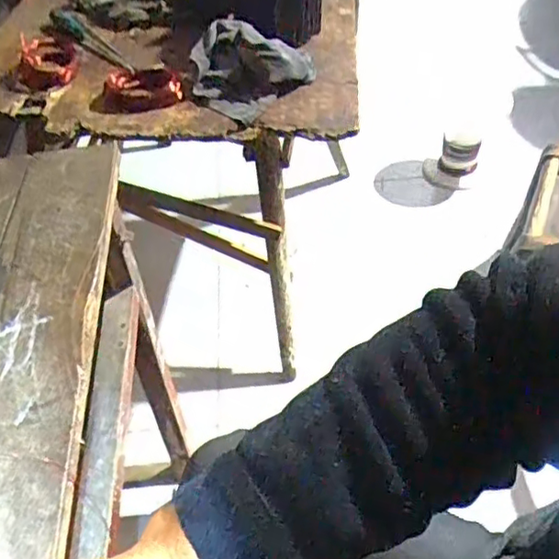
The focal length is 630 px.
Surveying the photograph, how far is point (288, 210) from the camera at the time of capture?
2.014 metres

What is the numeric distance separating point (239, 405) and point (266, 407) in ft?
0.202

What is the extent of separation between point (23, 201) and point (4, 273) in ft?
0.365

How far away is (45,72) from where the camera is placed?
1.115m

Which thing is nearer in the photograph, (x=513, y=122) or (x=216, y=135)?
(x=216, y=135)

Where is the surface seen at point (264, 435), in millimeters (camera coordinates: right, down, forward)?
(-8, 82, 325)

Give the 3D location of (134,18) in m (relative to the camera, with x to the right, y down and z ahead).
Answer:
(-0.296, -0.530, 1.289)

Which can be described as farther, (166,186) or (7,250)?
(166,186)

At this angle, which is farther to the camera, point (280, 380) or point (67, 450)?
point (280, 380)

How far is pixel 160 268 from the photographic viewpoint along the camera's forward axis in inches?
59.82

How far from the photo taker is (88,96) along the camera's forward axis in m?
1.085

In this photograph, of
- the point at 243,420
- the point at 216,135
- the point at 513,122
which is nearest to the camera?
the point at 216,135

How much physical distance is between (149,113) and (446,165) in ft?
3.290

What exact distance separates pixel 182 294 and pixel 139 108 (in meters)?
0.610

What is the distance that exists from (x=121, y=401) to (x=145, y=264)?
2.964 feet

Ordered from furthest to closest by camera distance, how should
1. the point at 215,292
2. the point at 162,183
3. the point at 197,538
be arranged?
the point at 162,183 → the point at 215,292 → the point at 197,538

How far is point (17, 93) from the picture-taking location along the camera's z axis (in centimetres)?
111.0

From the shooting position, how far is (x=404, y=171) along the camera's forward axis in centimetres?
182.5

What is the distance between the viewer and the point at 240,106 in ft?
3.291

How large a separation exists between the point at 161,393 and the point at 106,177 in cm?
38.9

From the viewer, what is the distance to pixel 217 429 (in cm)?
133.5

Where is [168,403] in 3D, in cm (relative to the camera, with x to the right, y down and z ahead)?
(-16.7, 18.6, 93.0)

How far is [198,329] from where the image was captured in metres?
1.605
